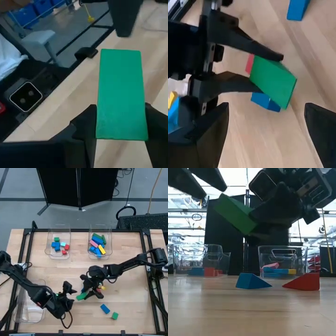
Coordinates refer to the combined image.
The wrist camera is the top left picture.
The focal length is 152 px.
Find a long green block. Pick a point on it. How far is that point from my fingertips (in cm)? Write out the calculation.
Where the fingertips would meet: at (121, 110), depth ≈ 10.9 cm
Long green block: at (121, 93), depth ≈ 9.7 cm
Ahead = object depth − fingertip depth = 9.7 − 10.9 = -1.2 cm
Right of the fingertips ≈ -0.1 cm
Down from the fingertips ≈ -1.3 cm
Distance = √(ahead² + right² + down²) = √((-1.2)² + (-0.1)² + (-1.3)²) = 1.8 cm
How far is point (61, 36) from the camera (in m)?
2.48
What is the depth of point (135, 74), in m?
0.10
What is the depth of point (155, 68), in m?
0.26
